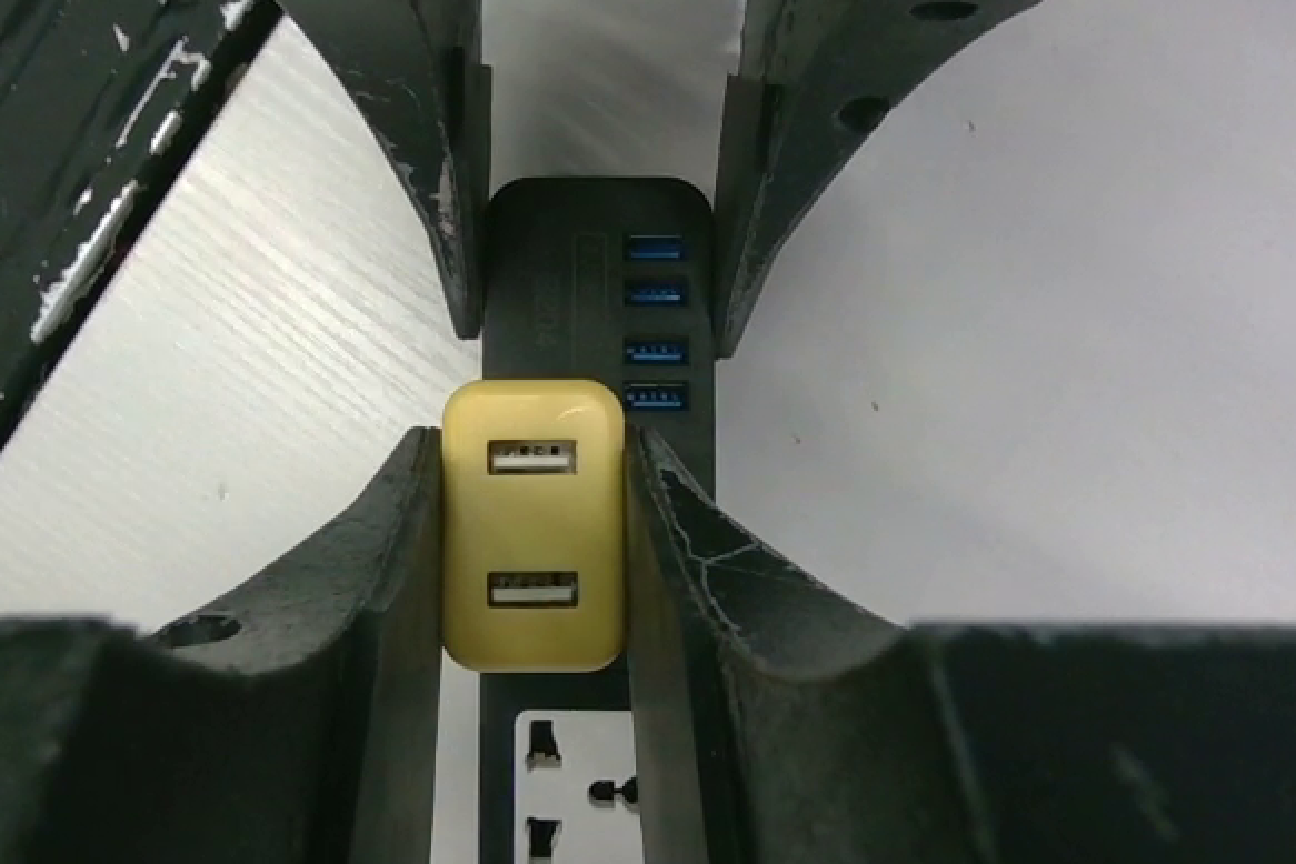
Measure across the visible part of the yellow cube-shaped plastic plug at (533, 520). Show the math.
Physical span ≈ 4.0 cm
Endpoints: (533, 380), (533, 671)
Apparent span = 671 - 380 = 291 px
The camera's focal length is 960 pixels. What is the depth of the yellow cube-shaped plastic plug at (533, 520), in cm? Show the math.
Depth = focal length * physical span / apparent span = 960 * 4.0 / 291 = 13.2 cm
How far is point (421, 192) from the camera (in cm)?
17.2
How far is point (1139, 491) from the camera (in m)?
0.23
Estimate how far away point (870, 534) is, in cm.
23.5
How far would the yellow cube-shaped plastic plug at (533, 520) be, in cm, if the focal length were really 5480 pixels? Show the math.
Depth = focal length * physical span / apparent span = 5480 * 4.0 / 291 = 75.3 cm
